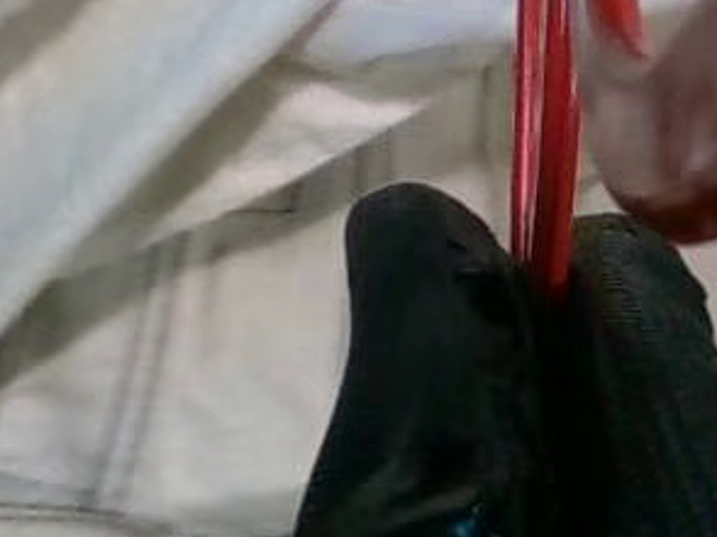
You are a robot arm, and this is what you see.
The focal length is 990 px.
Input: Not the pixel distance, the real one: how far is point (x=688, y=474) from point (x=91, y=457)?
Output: 19.2 centimeters
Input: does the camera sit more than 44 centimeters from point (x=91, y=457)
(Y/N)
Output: N
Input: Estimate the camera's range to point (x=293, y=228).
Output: 25.7 centimeters
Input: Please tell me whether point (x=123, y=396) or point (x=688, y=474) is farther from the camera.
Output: point (x=123, y=396)
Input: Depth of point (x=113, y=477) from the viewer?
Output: 23.3 centimeters
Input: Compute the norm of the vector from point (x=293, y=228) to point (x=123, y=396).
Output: 5.8 centimeters
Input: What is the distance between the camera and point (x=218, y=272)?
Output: 25.1 centimeters
